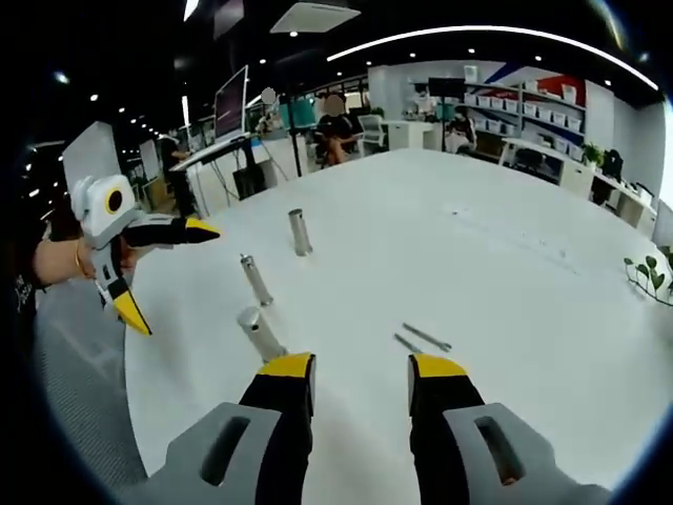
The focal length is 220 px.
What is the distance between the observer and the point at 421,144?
3266 mm

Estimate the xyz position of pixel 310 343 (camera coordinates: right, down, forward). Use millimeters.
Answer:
(-37, 81, 197)

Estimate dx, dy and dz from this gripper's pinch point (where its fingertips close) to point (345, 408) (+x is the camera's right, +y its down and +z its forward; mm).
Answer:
(-8, 55, 18)

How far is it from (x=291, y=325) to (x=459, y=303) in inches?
6.95

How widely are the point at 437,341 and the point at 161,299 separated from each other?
388mm

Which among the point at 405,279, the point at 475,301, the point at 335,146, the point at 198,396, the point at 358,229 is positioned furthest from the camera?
the point at 335,146

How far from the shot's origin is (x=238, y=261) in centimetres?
31.8

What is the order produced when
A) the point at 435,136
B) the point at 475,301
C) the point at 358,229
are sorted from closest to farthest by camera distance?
the point at 475,301 → the point at 358,229 → the point at 435,136

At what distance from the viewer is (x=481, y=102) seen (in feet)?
11.668

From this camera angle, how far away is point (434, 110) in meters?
3.505

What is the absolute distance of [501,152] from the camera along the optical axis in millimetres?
3764

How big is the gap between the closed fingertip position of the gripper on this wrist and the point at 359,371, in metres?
0.056

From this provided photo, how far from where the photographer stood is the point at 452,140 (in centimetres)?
357.0

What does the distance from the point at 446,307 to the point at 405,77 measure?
5.987 meters

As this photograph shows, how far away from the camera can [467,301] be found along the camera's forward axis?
216 millimetres

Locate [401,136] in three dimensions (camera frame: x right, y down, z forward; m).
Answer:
(0.807, -1.931, 3.131)

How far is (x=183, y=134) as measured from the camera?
3.243 metres

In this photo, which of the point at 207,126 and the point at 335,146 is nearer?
the point at 335,146

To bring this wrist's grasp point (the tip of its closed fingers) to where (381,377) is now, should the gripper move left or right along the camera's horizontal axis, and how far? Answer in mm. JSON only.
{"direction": "right", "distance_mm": 21}

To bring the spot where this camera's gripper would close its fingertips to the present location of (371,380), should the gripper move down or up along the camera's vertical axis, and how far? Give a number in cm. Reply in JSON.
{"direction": "down", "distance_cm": 3.9}

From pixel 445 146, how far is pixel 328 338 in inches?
167.04

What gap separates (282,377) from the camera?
0.079 meters

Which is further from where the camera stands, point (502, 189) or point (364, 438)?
point (502, 189)

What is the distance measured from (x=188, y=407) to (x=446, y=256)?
0.351 metres

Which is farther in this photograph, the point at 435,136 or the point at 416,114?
the point at 416,114

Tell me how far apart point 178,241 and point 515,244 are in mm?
480

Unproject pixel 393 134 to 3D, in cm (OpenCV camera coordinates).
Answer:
(70.8, -201.7, 322.0)
